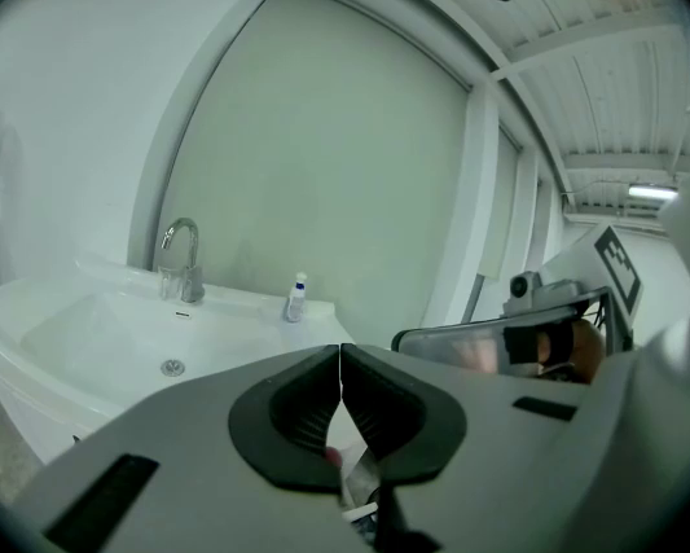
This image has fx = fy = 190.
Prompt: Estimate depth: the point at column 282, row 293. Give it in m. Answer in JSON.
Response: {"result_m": 0.832}

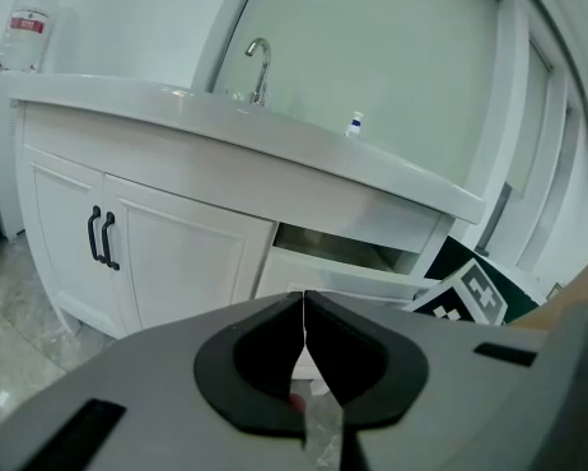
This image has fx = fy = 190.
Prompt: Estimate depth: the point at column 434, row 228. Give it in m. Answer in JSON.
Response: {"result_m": 0.306}

